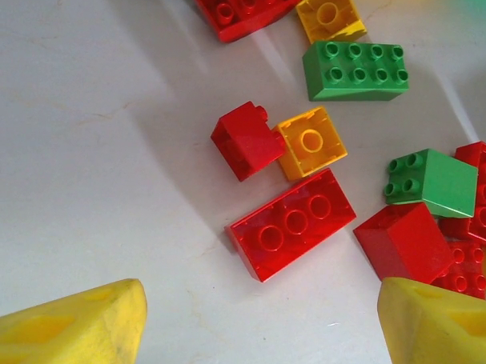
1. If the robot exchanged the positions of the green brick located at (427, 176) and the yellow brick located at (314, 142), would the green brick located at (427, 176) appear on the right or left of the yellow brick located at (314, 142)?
left
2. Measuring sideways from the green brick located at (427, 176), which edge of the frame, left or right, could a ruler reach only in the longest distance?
left
